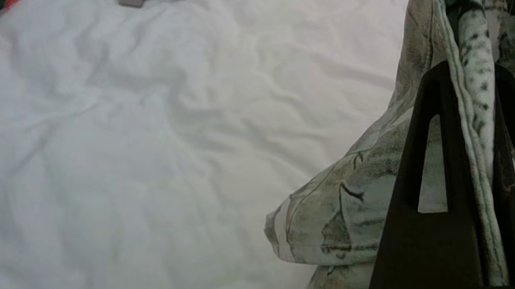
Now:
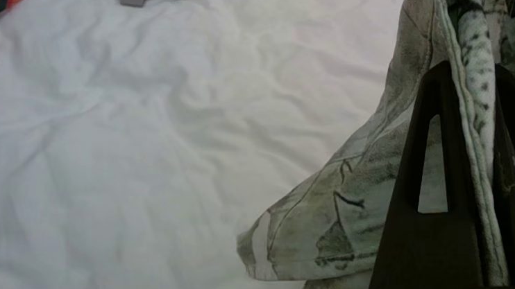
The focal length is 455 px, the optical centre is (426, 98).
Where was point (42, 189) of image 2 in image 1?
[39, 189]
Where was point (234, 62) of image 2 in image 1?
[233, 63]
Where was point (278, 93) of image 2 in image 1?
[277, 95]
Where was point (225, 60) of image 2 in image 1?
[224, 61]
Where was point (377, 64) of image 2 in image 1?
[375, 66]
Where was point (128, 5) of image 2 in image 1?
[127, 5]
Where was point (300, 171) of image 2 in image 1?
[298, 172]
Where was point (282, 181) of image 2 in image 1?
[280, 183]
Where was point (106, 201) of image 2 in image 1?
[103, 201]
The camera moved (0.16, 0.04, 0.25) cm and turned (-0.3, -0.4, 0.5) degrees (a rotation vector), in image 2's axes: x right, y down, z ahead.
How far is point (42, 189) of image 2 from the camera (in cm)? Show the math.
Same point in image 1: (39, 189)
Lens distortion: small
Corrected for the turn = (39, 189) rotated by (0.3, 0.4, -0.5) degrees = (46, 189)
Shift in x = 46 - 42 = 4 px, too small to triangulate
Depth: about 41.2 cm
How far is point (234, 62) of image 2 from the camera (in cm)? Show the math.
Same point in image 1: (233, 63)
Lens distortion: small
Corrected for the turn = (233, 63) rotated by (0.3, 0.4, -0.5) degrees = (236, 62)
Shift in x = 236 - 234 = 2 px, too small to triangulate
Depth: about 57.9 cm
